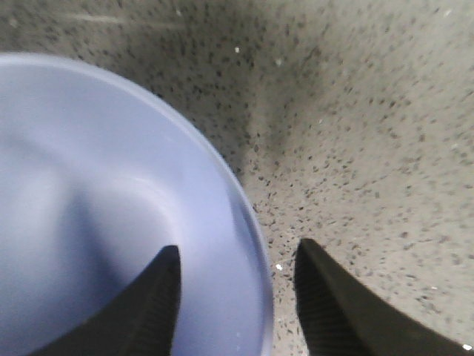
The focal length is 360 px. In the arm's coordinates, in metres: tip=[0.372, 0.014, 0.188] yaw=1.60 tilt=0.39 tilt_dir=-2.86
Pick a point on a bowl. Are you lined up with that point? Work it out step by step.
Bowl: at (111, 223)
Going straight down, the gripper lands at: (242, 267)
Error right in the image ≈ -0.067 m
Error up in the image ≈ 0.010 m
Image right, in the arm's axes = (cos(yaw), sin(yaw)) = (cos(1.60), sin(1.60)) = (-0.029, 1.000)
Image up, in the arm's axes = (-sin(yaw), cos(yaw)) = (-1.000, -0.029)
Move = error right * image right + error up * image up = -0.067 * (-0.029, 1.000) + 0.010 * (-1.000, -0.029) = (-0.008, -0.067) m
Goal = tip + move = (0.372, 0.014) + (-0.008, -0.067) = (0.364, -0.053) m
Distance to move = sqrt((-0.008)^2 + (-0.067)^2) = 0.067 m
Lined up (within 0.02 m)? 0.067 >= 0.02, so no
